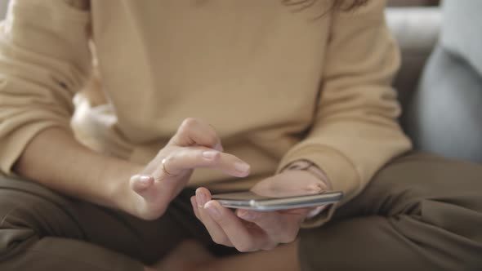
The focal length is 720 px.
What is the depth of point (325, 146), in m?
1.031
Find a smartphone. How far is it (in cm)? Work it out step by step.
Pixel: (274, 201)
Edge pixels: (214, 199), (341, 197)
Apparent size = √((341 - 214)² + (199 - 197)²) = 127 px
Physical size ≈ 13.5 cm
Distance = focal length · physical size / apparent size = 720 · 13.5 / 127 = 76.5 cm
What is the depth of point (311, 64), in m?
1.068
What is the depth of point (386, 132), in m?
1.105
